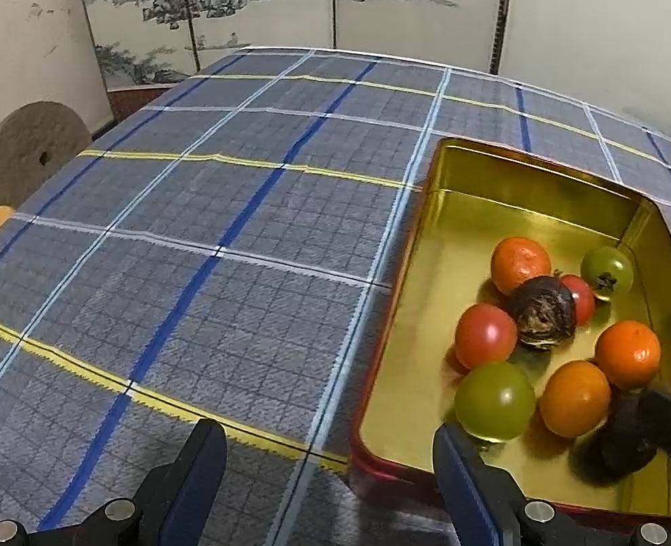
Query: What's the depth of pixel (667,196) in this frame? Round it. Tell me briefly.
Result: Measured from the camera, pixel (667,196) is 34 centimetres away.
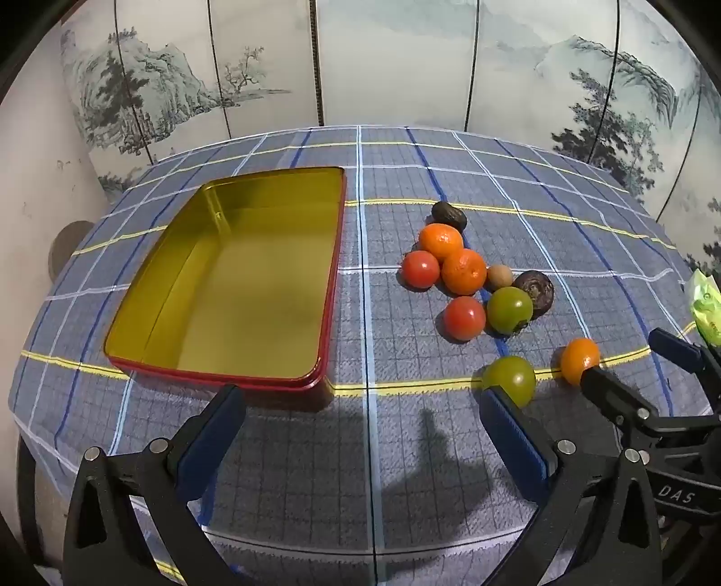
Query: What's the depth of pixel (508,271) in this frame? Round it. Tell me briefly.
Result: Measured from the camera, pixel (508,271) is 21 centimetres away.
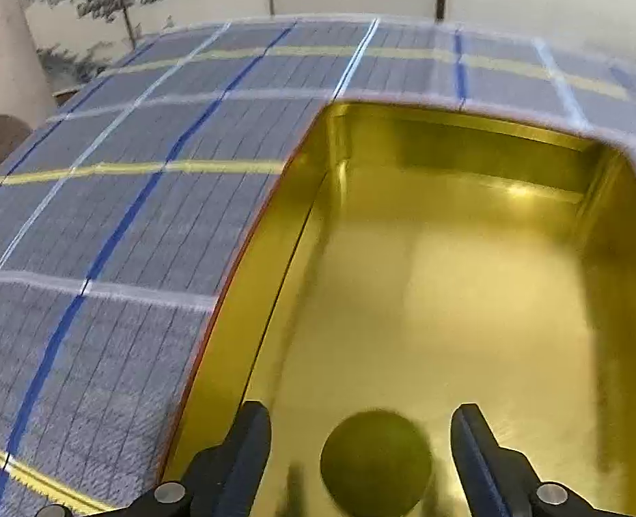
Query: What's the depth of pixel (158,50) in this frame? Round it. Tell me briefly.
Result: Measured from the camera, pixel (158,50) is 49 centimetres away.
